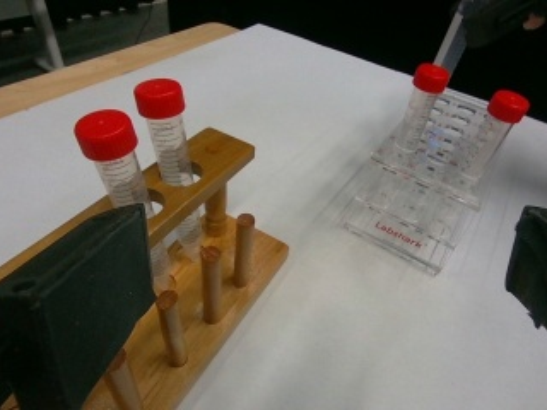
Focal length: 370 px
Input: Which object has the greater depth, point (250, 313) or point (53, 197)?
Output: Point (53, 197).
Input: How far back from the lens is point (419, 310)?
Output: 248 mm.
Input: Could you figure out which of point (96, 132) and point (192, 19) is farther away?
Output: Point (192, 19).
